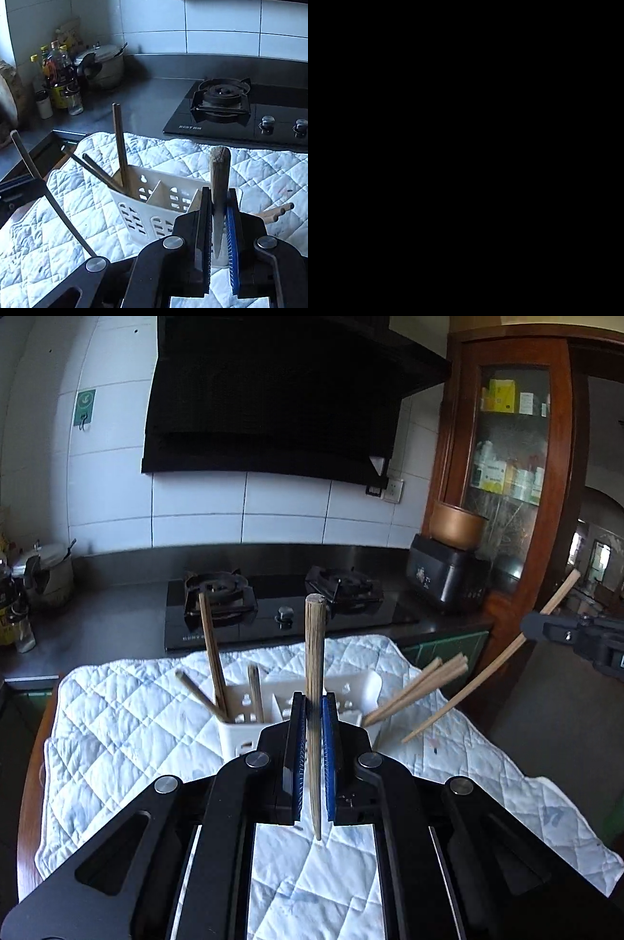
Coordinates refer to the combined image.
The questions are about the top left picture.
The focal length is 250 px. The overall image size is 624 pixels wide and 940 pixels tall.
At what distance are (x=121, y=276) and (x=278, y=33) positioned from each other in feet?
3.452

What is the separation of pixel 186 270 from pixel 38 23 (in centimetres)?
124.9

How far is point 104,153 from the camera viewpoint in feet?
2.239

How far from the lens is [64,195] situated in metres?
0.577

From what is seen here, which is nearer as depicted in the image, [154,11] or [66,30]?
[154,11]

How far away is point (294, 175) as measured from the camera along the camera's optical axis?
0.493 metres

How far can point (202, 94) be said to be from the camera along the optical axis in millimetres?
844

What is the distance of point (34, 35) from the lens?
97.4 cm

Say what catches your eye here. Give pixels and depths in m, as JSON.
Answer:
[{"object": "bottle labels", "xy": [55, 67], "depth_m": 0.920}]

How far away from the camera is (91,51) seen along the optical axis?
102.3 cm

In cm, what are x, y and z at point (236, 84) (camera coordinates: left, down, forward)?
(-30.4, -26.0, 85.9)

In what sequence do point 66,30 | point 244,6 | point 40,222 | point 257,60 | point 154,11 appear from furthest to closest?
point 66,30 → point 154,11 → point 257,60 → point 244,6 → point 40,222

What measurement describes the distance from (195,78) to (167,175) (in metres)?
0.823

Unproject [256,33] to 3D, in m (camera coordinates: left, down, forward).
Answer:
(-0.404, -0.502, 0.871)

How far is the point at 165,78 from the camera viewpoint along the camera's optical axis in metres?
1.140

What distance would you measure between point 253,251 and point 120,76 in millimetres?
1121

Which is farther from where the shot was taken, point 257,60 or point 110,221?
point 257,60

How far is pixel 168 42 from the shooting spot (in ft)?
3.472
